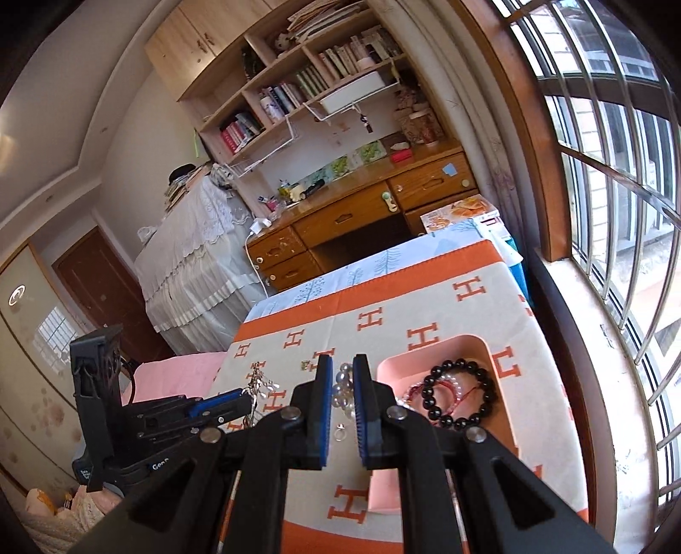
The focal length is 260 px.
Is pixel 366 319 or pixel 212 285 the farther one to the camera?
pixel 212 285

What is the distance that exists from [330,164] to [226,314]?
1174mm

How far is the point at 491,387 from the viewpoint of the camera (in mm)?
230

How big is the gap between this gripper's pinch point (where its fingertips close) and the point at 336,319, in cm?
37.4

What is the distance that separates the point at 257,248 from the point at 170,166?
1223mm

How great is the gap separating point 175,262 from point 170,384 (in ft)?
3.123

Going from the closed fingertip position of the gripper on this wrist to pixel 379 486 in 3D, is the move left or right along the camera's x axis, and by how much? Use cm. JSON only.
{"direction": "right", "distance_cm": 3.4}

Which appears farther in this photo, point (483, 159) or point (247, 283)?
point (247, 283)

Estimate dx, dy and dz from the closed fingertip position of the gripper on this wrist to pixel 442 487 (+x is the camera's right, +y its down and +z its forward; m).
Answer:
(0.023, 0.010, -0.083)

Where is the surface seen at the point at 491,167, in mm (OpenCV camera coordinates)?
(573, -481, 787)

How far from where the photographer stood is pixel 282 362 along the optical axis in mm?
485

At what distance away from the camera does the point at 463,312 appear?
0.347m

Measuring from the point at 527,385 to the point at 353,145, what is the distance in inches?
59.90

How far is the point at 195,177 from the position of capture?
1.343 metres

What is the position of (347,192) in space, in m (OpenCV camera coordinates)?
(0.026, -0.424, 1.036)

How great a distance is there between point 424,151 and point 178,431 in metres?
1.159

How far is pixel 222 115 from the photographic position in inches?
45.38

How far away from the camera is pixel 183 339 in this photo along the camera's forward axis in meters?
1.966

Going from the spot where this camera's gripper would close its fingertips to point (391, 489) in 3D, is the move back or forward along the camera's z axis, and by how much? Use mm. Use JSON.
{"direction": "forward", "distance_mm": 75}

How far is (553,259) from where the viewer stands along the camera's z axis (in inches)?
27.33

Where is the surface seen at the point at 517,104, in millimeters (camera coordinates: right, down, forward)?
(480, -515, 442)

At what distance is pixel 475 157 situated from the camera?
79.3 cm

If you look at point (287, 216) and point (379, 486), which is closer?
point (379, 486)

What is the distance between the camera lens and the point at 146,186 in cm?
170.7

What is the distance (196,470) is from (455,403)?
0.262m

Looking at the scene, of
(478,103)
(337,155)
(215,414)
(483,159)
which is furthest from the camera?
(337,155)

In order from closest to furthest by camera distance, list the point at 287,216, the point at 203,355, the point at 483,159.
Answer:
the point at 483,159, the point at 203,355, the point at 287,216
